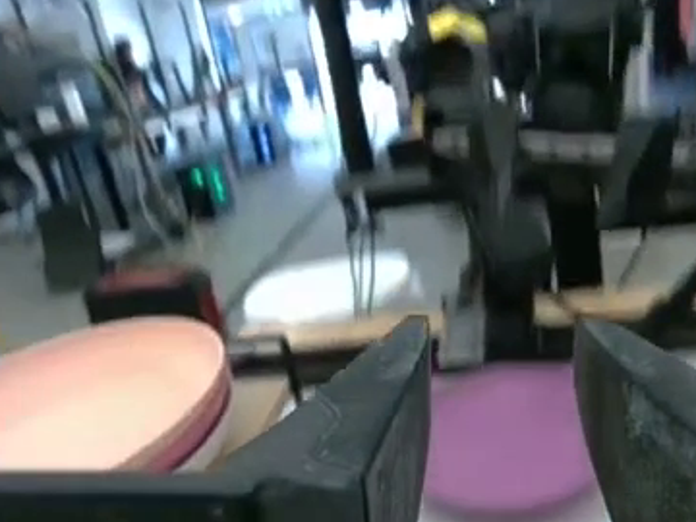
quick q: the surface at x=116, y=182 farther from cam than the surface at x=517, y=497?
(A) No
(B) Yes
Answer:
(B)
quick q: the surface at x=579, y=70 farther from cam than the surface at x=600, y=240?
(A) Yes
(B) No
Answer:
(B)
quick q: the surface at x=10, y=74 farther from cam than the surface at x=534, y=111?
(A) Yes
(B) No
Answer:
(A)
